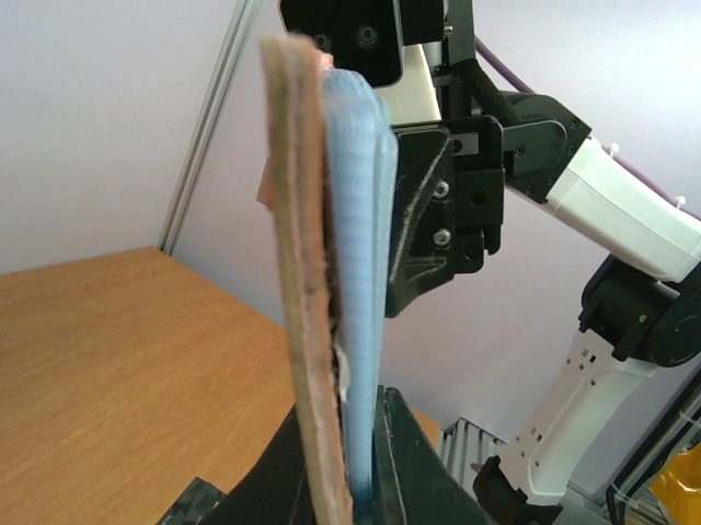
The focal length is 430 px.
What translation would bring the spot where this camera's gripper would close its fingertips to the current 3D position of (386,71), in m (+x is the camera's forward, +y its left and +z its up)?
(0.071, -0.015, 0.107)

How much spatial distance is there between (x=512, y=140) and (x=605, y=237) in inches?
5.51

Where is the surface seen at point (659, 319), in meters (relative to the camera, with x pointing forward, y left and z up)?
(0.366, -0.270, -0.052)

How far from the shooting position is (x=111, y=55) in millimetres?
634

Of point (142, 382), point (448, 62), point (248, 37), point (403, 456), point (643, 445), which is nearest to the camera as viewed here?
point (403, 456)

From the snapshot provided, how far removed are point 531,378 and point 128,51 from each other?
87.6cm

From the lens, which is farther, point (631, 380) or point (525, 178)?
point (631, 380)

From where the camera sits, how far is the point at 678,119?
0.641 metres

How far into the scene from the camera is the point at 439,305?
0.806 metres

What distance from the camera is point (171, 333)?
0.692 m

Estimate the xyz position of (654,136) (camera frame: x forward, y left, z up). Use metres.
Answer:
(0.653, -0.473, 0.190)

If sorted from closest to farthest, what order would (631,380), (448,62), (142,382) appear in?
(448,62), (631,380), (142,382)

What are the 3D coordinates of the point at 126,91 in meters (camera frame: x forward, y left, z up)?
(0.686, 0.356, 0.271)

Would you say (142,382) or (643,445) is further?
(643,445)

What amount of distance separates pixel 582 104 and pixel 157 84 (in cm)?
70.3

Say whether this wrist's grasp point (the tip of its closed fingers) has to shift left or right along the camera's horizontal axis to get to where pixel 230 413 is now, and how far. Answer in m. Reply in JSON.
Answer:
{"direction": "left", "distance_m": 0.162}

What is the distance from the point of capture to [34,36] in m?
0.531

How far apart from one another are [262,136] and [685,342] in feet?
2.438

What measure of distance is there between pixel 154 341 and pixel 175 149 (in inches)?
15.70

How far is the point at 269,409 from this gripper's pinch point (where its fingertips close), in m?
0.580

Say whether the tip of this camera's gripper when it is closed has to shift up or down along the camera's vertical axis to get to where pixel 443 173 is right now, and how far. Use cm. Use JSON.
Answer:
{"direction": "up", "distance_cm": 6.6}

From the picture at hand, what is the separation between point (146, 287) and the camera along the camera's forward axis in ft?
2.562

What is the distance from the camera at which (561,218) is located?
1.023ft

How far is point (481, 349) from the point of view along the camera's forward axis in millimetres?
799

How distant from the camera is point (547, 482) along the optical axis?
448 mm

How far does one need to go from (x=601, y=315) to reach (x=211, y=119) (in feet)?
2.521

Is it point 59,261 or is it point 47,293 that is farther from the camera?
point 59,261
